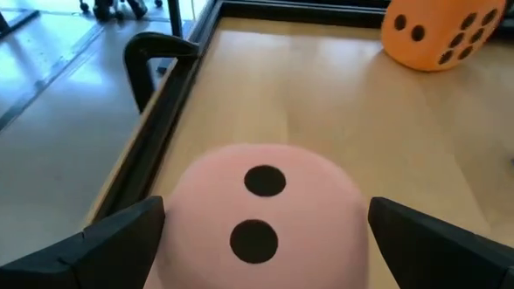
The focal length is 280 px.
Query: To slide the orange die at [437, 30] away from the pink die at [225, 270], which way should I push it, left or right, from the camera's view?
Result: right
Query: If the screen darkens row by row starting at the top, which of the pink die at [225, 270] or the orange die at [437, 30] goes dark first?
Result: the orange die
Query: Would a student be correct in claiming the camera is closer to the pink die at [225, 270] than to the orange die at [437, 30]?
Result: yes
Query: From the camera's view, to catch the pink die at [225, 270] before it topples sideways into the orange die at [437, 30], put the support on its left or right side?
Result: right
